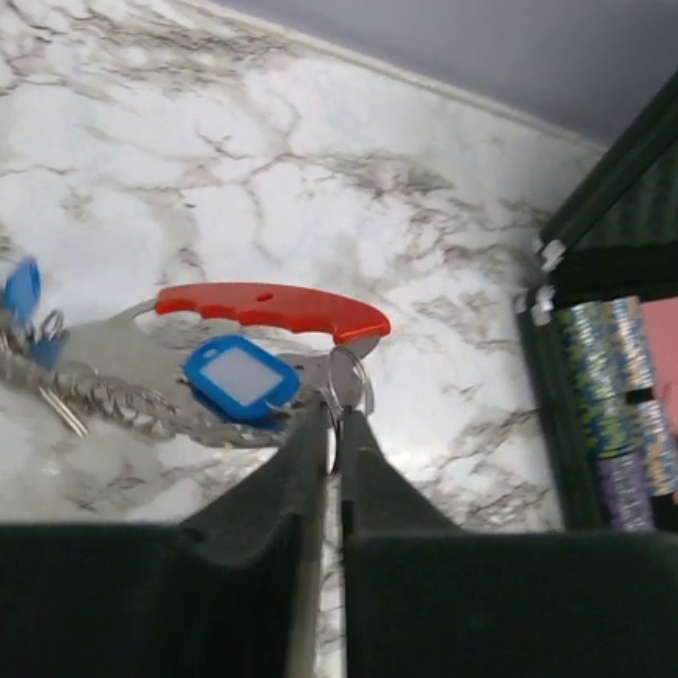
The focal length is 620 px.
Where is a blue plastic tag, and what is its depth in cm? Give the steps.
Location: (21, 292)
Edge pixels: (17, 325), (27, 257)
Size in the image = √((27 − 17)² + (325 − 257)²) = 69 px
True size ≈ 3.4 cm
Distance from the camera = focal length × true size / size in the image = 620 × 3.4 / 69 = 30.6 cm
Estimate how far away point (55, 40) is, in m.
0.322
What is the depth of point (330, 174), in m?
0.393
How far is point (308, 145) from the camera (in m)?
0.389
